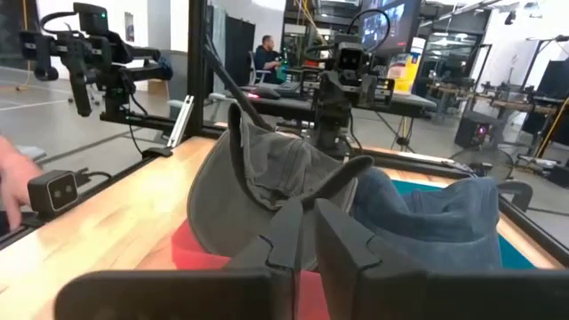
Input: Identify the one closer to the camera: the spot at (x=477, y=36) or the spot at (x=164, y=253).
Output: The spot at (x=164, y=253).
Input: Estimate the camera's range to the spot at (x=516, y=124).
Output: Roughly 361.2 centimeters.
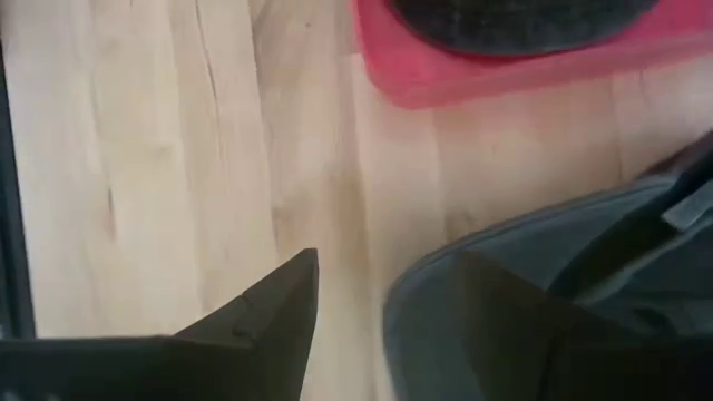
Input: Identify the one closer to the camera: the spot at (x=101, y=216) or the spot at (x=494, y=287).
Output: The spot at (x=494, y=287).
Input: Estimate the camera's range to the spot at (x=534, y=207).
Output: Roughly 18.5 centimeters.
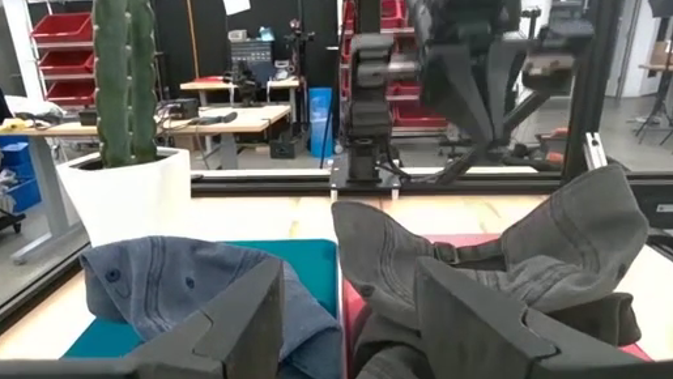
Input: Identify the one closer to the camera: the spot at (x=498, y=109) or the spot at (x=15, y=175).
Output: The spot at (x=498, y=109).
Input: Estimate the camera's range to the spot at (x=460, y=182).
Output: Roughly 77.2 centimeters.
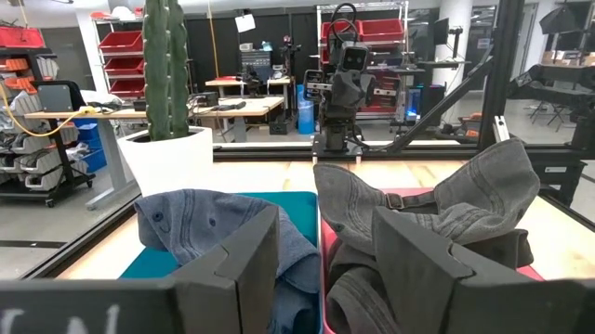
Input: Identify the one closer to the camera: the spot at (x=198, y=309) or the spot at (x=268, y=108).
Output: The spot at (x=198, y=309).
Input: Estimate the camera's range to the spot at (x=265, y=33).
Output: Roughly 480.2 centimeters.
